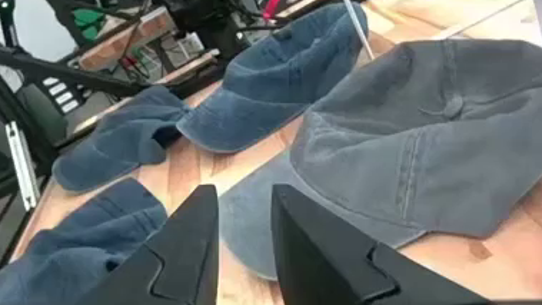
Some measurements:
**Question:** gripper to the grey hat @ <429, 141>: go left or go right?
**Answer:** right

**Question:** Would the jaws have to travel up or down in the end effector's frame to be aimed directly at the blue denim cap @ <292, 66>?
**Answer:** down

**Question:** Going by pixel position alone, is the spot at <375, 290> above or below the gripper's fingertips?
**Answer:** below

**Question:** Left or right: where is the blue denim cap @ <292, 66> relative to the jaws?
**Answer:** right

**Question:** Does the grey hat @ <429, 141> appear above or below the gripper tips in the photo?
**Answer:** above

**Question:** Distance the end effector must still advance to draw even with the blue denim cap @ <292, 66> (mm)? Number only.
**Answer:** 401

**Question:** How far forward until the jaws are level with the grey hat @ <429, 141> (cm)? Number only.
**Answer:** 16.9

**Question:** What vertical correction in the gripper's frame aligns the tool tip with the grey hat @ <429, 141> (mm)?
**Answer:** 50 down

